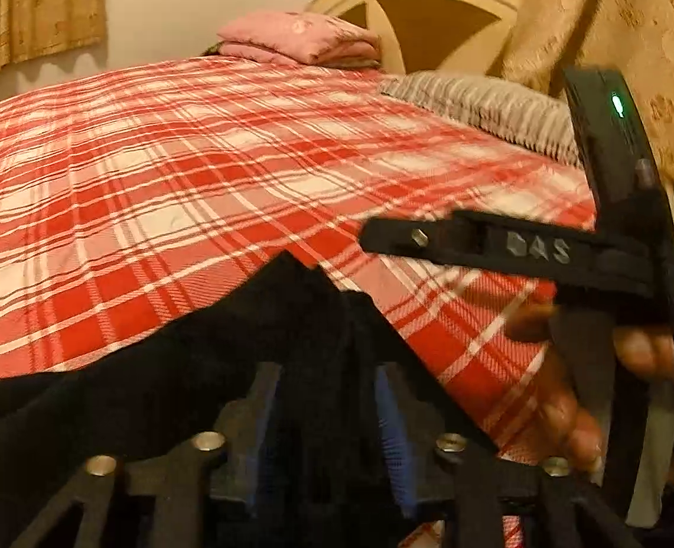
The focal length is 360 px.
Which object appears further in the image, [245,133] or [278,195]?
[245,133]

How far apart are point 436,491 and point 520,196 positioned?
416 mm

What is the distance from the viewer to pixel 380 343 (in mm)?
213

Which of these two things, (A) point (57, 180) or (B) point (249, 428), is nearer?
(B) point (249, 428)

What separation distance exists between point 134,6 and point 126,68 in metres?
0.950

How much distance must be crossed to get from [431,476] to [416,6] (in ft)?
4.713

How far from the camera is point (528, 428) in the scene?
0.601 ft

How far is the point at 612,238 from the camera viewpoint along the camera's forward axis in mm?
97

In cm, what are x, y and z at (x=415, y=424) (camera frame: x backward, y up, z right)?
(-8.5, -3.8, 2.0)

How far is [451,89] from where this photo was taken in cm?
77.8

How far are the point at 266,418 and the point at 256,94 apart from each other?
769mm

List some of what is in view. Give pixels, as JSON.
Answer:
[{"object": "black pants", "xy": [97, 420]}]

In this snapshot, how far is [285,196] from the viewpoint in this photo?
1.188 ft

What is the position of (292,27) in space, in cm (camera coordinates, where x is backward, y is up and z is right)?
(-104.7, 85.7, -14.7)

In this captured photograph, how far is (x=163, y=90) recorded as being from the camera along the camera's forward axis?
2.341 ft

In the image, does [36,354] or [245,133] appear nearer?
[36,354]

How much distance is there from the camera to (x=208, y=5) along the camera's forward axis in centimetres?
168.0

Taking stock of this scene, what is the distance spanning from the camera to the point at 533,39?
74.4 centimetres
